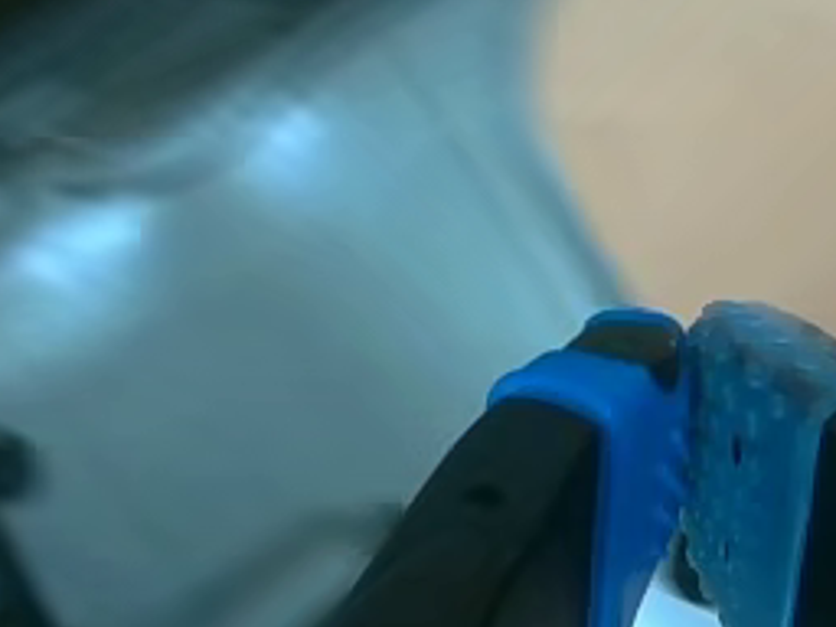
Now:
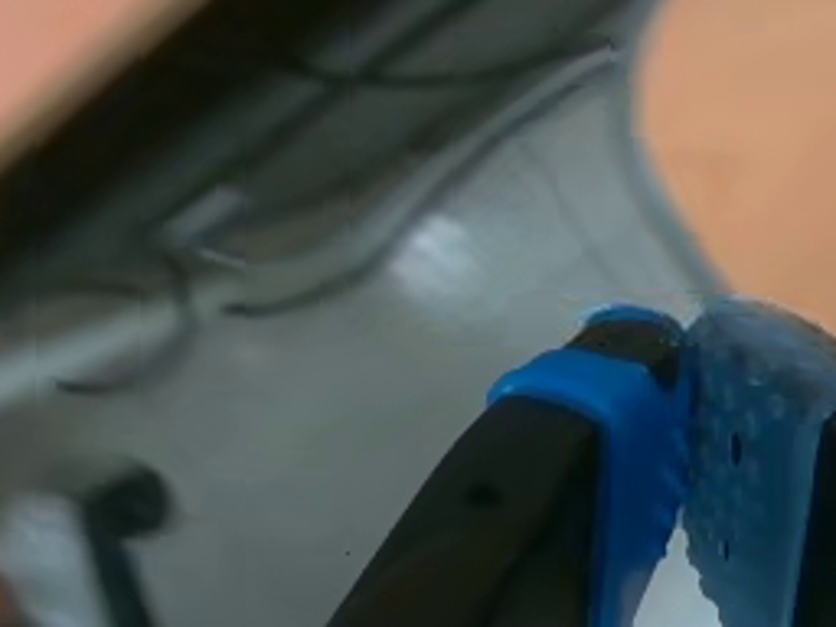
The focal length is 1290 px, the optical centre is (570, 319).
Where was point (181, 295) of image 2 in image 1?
[3, 172]
